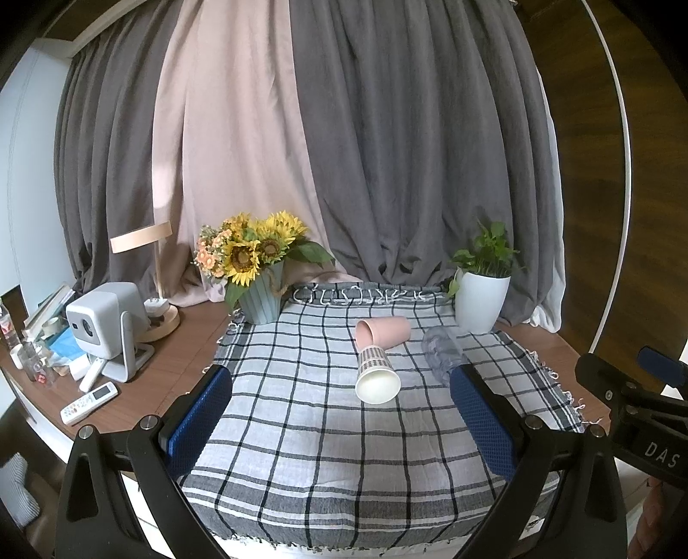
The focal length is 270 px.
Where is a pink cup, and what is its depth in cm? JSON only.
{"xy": [382, 331], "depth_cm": 52.3}
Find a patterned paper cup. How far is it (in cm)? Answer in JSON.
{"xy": [375, 375], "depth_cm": 39.7}
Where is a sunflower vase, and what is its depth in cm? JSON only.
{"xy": [260, 297], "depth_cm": 61.7}
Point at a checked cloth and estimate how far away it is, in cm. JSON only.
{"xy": [327, 434], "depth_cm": 35.2}
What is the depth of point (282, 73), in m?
0.542
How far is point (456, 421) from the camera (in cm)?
35.9
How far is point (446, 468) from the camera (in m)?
0.281
